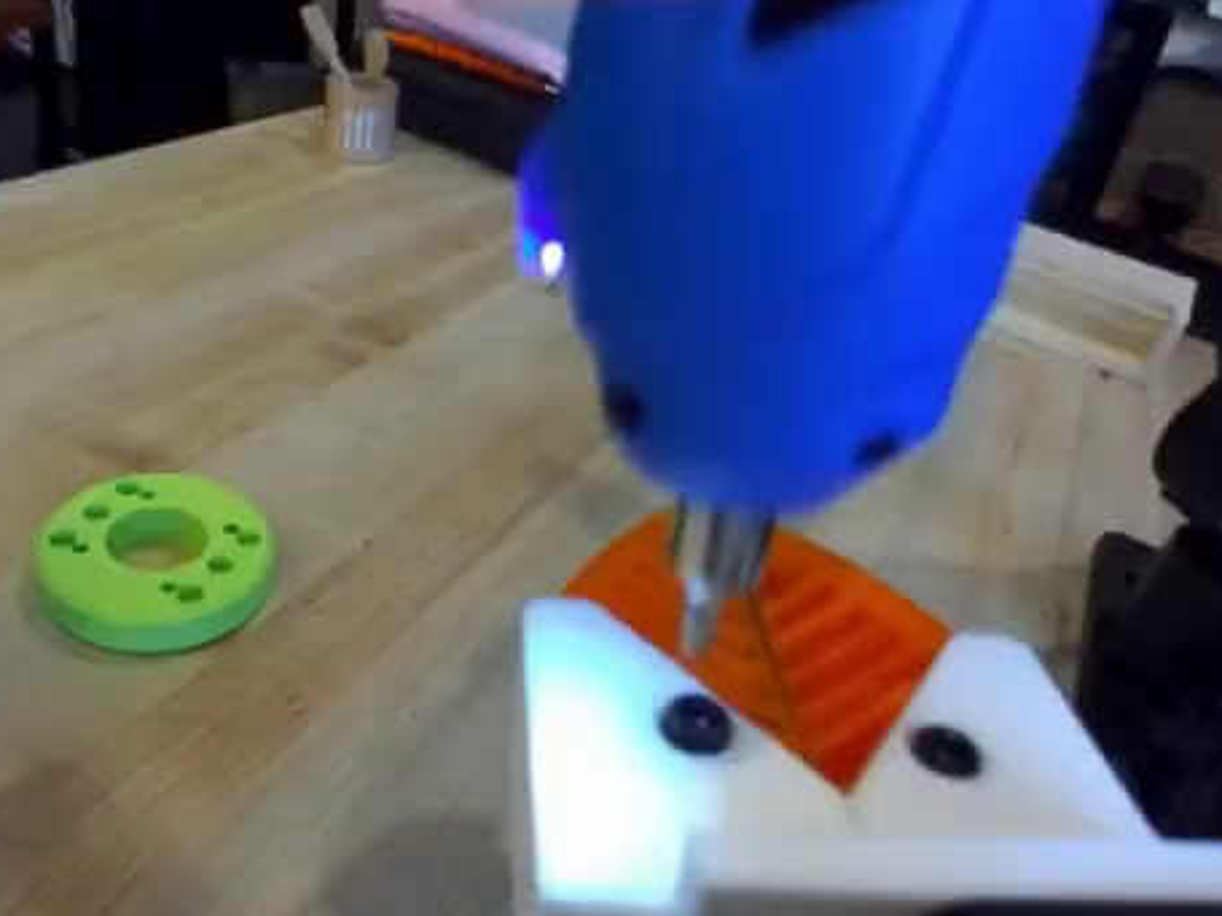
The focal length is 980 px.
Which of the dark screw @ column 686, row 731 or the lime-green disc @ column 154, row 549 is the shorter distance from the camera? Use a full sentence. Comparing how far the dark screw @ column 686, row 731 and the lime-green disc @ column 154, row 549 are from the camera, the nearer is the dark screw.
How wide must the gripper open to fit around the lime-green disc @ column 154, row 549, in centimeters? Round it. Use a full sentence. The real width of the lime-green disc @ column 154, row 549 is roughly 9 centimeters.
